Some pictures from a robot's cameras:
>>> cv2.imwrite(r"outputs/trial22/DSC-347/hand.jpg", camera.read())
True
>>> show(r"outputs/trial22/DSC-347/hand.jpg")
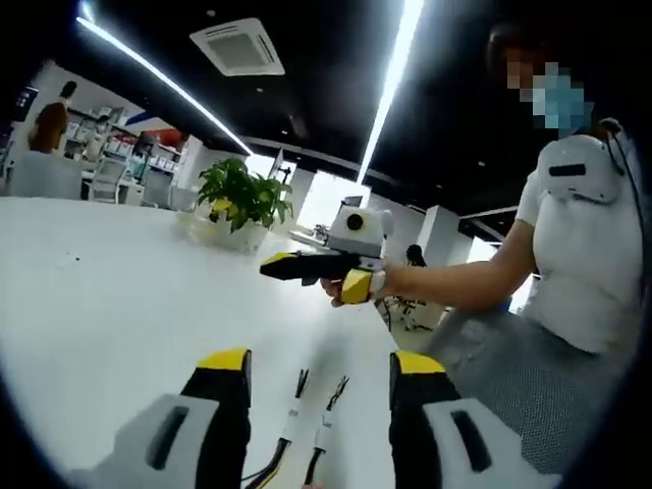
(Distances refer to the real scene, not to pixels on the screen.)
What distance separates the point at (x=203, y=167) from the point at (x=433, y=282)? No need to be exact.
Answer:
7.5 m
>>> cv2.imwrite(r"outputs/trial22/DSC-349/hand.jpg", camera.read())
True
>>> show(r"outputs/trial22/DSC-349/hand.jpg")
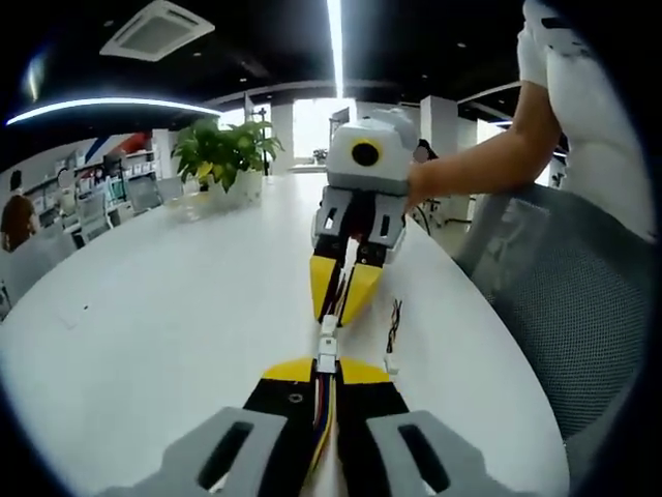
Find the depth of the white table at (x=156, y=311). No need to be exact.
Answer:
0.2 m
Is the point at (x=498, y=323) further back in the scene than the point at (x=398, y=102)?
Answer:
no
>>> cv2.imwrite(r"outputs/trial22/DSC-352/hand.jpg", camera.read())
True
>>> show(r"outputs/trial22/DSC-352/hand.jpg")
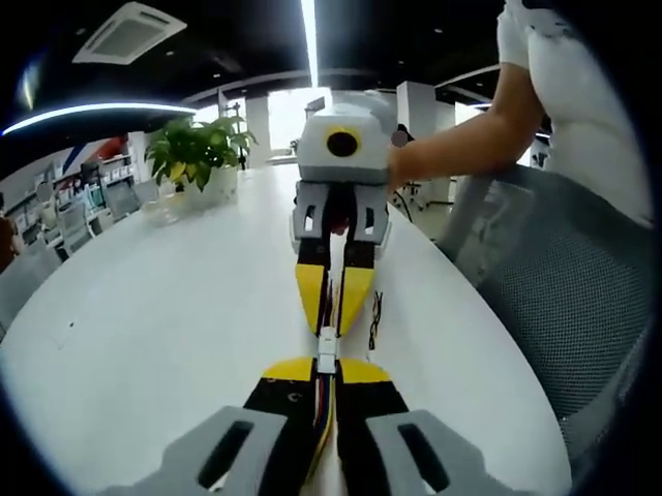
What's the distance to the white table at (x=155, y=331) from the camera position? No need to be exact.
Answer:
0.2 m
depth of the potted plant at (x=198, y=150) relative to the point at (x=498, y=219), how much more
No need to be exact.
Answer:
0.3 m
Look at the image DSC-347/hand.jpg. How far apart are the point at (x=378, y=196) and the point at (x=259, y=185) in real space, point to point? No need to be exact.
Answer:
5.6 m
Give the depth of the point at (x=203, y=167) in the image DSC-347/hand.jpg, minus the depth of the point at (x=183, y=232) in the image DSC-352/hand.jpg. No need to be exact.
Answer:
5.5 m
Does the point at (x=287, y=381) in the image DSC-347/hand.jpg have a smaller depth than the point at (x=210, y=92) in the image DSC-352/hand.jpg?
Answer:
yes
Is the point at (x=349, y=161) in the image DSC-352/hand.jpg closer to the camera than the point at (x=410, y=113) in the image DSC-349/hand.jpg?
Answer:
yes
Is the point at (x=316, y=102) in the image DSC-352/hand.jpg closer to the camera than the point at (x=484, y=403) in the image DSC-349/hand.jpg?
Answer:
no
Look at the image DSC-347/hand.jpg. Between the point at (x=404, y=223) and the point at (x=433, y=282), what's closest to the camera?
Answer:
the point at (x=433, y=282)
